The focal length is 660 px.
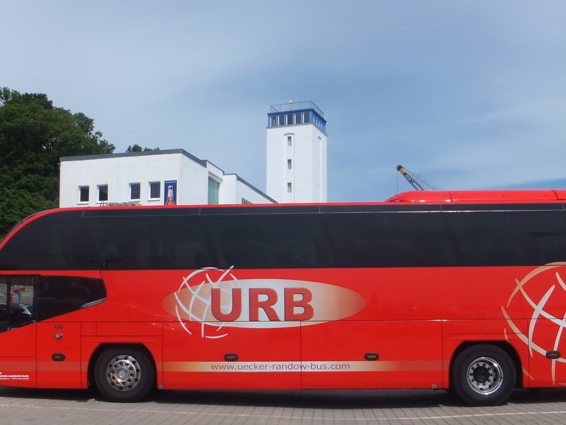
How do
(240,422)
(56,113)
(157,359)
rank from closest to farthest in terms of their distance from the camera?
(240,422) < (157,359) < (56,113)

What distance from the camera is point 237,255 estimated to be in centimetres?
1160

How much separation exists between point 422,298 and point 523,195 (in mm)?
2702

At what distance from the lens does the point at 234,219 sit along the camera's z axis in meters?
11.7

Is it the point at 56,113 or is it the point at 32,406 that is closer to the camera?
the point at 32,406

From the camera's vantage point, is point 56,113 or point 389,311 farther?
point 56,113

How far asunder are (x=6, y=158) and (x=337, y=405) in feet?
181

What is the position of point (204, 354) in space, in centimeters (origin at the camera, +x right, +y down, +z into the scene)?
(-138, 249, 1152)

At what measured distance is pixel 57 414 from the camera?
10390mm

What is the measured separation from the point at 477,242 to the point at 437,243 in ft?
2.33

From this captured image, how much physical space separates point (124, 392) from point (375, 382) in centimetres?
443

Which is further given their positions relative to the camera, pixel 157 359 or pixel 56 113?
pixel 56 113

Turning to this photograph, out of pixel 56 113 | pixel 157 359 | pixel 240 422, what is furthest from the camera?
pixel 56 113

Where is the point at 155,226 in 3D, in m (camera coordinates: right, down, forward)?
(-2.26, 0.25, 11.80)

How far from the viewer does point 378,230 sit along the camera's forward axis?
1149 centimetres

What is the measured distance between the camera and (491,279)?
442 inches

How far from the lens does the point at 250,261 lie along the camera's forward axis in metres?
11.6

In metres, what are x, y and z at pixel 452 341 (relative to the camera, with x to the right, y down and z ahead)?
(2.93, 2.24, 11.18)

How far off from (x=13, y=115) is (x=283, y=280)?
54896 mm

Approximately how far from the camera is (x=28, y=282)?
1203 centimetres

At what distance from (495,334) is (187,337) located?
17.6 feet

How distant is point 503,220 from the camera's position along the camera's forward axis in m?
11.4

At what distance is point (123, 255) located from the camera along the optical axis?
11.8 metres
